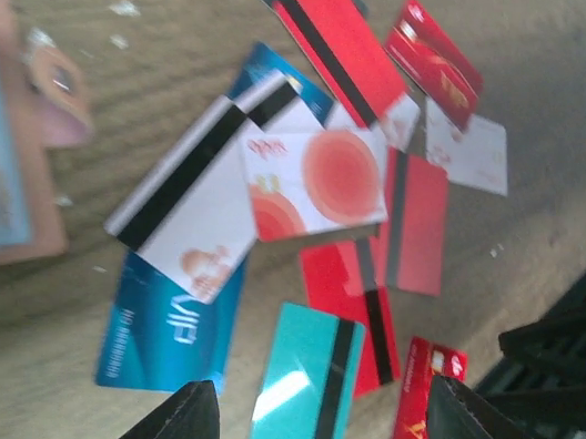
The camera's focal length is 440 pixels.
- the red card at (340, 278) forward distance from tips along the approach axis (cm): 13.8
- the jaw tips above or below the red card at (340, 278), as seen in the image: below
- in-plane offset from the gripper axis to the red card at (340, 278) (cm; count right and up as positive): [1.0, -4.5]
